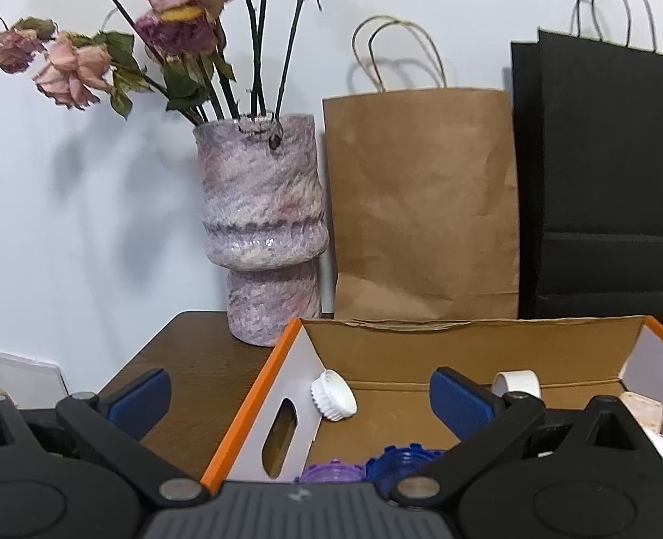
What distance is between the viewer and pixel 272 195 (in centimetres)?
37.3

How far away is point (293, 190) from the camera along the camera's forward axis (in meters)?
0.385

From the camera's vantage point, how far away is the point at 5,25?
0.439m

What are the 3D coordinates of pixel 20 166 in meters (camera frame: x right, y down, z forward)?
(-0.532, -0.180, 0.535)

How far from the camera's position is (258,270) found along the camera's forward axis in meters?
0.410

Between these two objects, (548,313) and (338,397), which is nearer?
(338,397)

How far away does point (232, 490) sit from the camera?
5.8cm

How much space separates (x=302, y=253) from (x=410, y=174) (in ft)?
0.456

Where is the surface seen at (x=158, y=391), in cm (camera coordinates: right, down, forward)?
(-5.7, 4.1, 12.2)

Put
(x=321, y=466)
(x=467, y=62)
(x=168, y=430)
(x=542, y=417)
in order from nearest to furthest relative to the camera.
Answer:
(x=542, y=417)
(x=321, y=466)
(x=168, y=430)
(x=467, y=62)

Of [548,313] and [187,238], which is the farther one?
[187,238]

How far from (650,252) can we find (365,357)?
1.091 feet

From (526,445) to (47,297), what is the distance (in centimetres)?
77.8

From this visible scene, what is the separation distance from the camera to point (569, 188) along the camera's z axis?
0.343 metres

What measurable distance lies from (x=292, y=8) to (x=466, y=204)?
0.308 metres

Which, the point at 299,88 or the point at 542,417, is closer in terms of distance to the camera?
the point at 542,417

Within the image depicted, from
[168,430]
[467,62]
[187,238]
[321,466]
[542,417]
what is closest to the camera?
[542,417]

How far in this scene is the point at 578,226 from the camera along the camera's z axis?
35.2cm

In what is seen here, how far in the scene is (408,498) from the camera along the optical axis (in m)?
0.058

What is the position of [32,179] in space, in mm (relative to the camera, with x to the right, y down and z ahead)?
(-501, -154, 540)

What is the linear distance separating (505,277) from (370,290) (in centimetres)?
15.2

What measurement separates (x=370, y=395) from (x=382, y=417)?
0.031 m

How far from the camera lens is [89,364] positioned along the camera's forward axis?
0.649 metres
